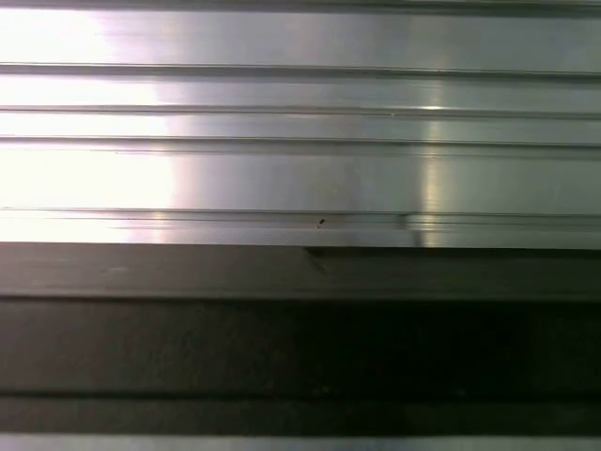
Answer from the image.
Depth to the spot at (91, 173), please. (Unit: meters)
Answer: 0.225 m.
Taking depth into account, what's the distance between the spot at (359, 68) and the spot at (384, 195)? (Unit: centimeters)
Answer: 7.7 cm.
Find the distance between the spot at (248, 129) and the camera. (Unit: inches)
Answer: 8.5 in.
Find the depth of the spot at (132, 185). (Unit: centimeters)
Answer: 22.8 cm.
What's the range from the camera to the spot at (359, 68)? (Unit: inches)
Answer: 8.0 in.
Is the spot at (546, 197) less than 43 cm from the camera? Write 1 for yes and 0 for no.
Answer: 1
